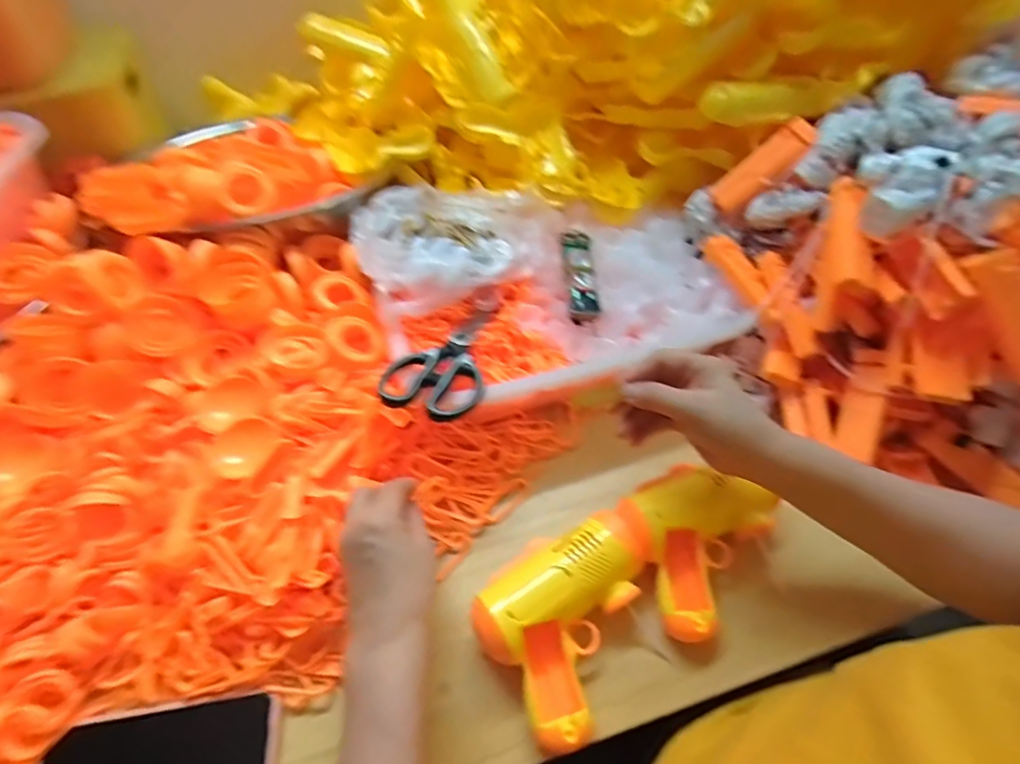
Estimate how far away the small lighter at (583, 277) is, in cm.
53.6
